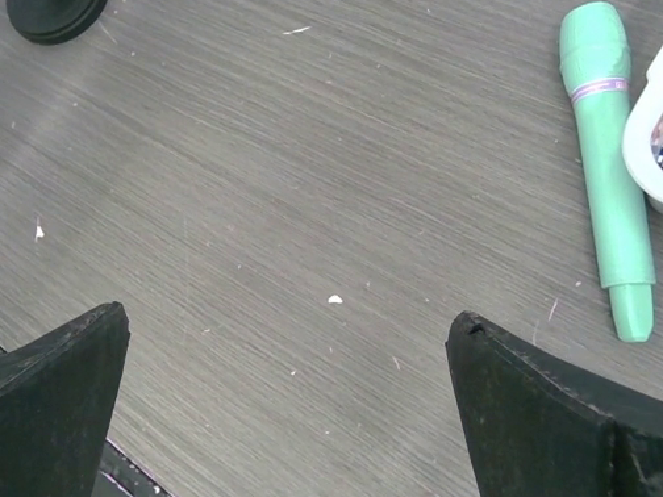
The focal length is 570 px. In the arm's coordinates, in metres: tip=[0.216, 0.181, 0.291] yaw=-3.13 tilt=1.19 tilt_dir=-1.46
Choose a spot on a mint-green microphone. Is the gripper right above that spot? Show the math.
Mint-green microphone: at (595, 41)
Going straight down, the gripper lands at: (383, 389)
Error right in the image ≈ 0.160 m
Error up in the image ≈ 0.225 m
Image right, in the arm's axes = (cos(yaw), sin(yaw)) = (cos(-3.13), sin(-3.13)) = (-1.000, -0.012)
Image up, in the arm's axes = (-sin(yaw), cos(yaw)) = (0.012, -1.000)
Move = error right * image right + error up * image up = 0.160 * (-1.000, -0.012) + 0.225 * (0.012, -1.000) = (-0.157, -0.227) m
Target = tip + move = (0.216, 0.181) + (-0.157, -0.227) = (0.059, -0.046) m
Length of the move = sqrt((-0.157)^2 + (-0.227)^2) = 0.276 m
Lined up (within 0.02 m)? 0.276 >= 0.02, so no
